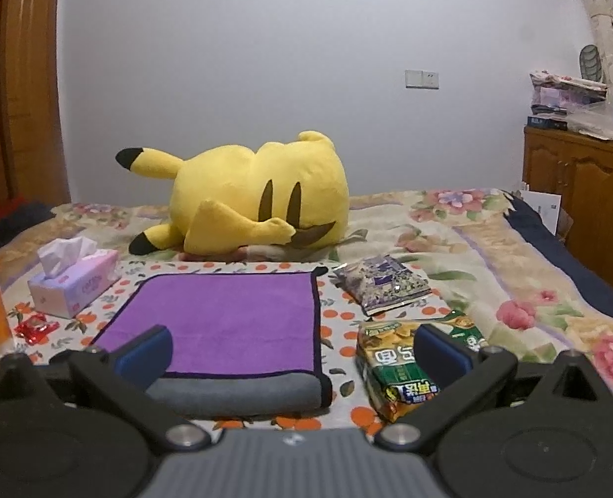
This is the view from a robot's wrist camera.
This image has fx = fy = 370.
Determine whether the spot at pixel <155, 306> is positioned at a distance of less than 1000 mm from the camera. (yes/no)
yes
The spot at pixel <328, 269> or the spot at pixel <61, 43>, farther from camera?
the spot at pixel <61, 43>
Which sits further from the lens, the spot at pixel <383, 240> or the spot at pixel <533, 84>?
the spot at pixel <533, 84>
